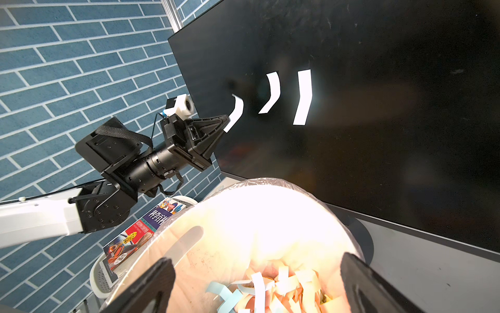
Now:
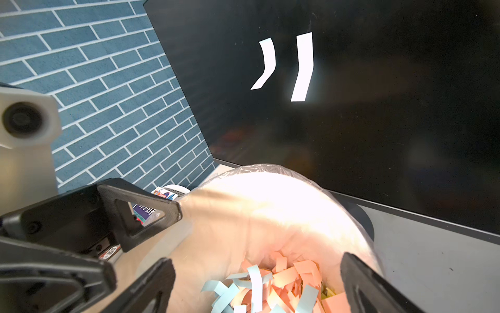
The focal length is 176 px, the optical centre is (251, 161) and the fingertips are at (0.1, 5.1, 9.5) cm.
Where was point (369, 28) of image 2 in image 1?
[363, 64]
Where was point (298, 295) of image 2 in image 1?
[298, 302]
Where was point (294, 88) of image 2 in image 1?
[296, 114]
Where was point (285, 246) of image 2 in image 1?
[287, 255]
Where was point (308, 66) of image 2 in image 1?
[307, 96]
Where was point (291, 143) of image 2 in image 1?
[293, 159]
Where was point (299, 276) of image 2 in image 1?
[300, 284]
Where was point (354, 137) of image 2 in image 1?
[349, 156]
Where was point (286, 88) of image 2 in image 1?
[289, 113]
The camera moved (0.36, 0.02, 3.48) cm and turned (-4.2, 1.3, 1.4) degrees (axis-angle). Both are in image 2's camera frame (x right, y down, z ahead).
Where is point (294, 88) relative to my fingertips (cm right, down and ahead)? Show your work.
Same point in image 1: (296, 114)
Lens distortion: small, but non-square pixels can throw off triangulation
Estimated depth ≈ 25.4 cm
Right of the camera ≈ 6.2 cm
Down from the camera ≈ -9.8 cm
Offset = (right, down, depth) − fingertips = (6.2, -9.8, 25.4) − (0.1, 5.1, 9.5) = (6.1, -14.9, 15.9) cm
Between the fingers? no
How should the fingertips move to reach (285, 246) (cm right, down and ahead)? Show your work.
Same point in image 1: (287, 255)
Lens distortion: small
Without the rotation = (287, 255) rotated by (4.2, -1.3, -1.4) degrees = (284, 238)
Shift in y = 238 − 246 = -8 px, too small to triangulate
Estimated depth ≈ 29.9 cm
Right of the camera ≈ 5.8 cm
Down from the camera ≈ 13.4 cm
Offset = (right, down, depth) − fingertips = (5.8, 13.4, 29.9) − (0.1, 5.1, 9.5) = (5.7, 8.3, 20.4) cm
Between the fingers? no
